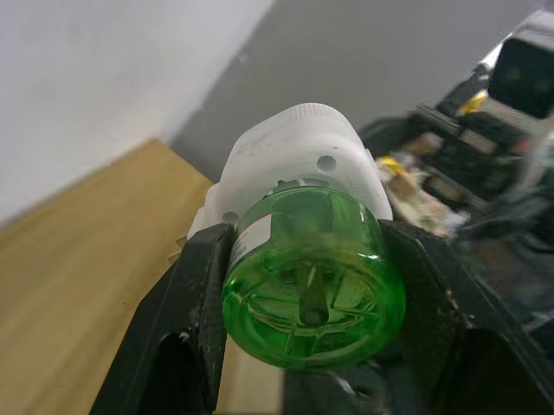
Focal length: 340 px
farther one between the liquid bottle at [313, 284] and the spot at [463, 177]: spot at [463, 177]
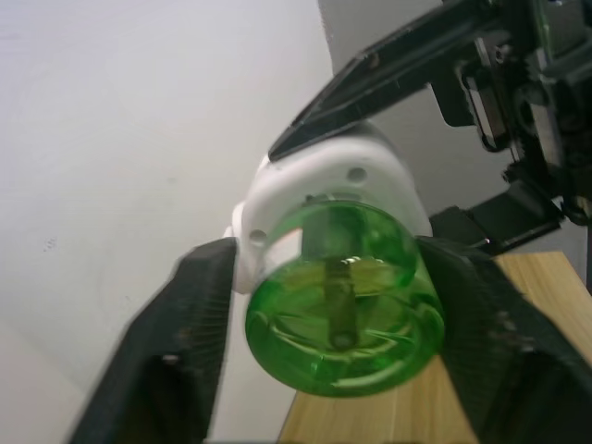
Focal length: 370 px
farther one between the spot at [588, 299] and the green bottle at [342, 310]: spot at [588, 299]
